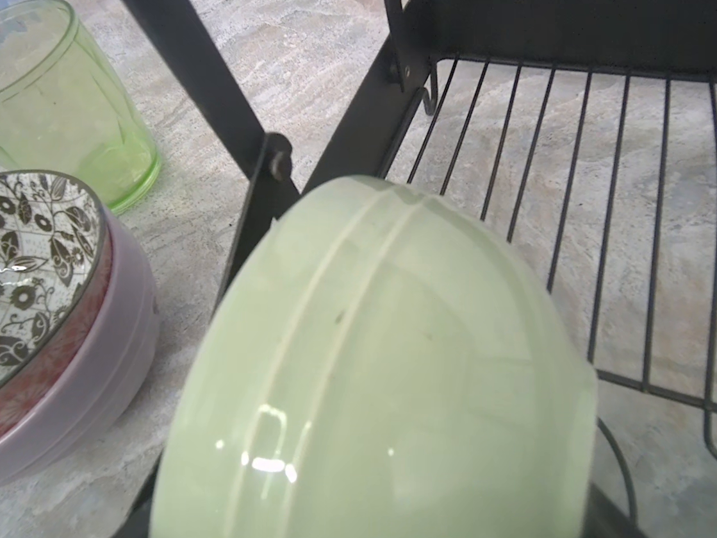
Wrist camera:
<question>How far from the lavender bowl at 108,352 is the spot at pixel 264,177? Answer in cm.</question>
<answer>9.3</answer>
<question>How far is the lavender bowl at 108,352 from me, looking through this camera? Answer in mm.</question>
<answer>160</answer>
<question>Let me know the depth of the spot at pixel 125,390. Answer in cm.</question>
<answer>17.7</answer>
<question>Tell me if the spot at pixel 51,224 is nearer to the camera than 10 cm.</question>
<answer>no</answer>
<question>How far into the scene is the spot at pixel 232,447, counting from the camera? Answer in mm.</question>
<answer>65</answer>
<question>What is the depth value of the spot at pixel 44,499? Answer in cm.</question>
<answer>20.1</answer>
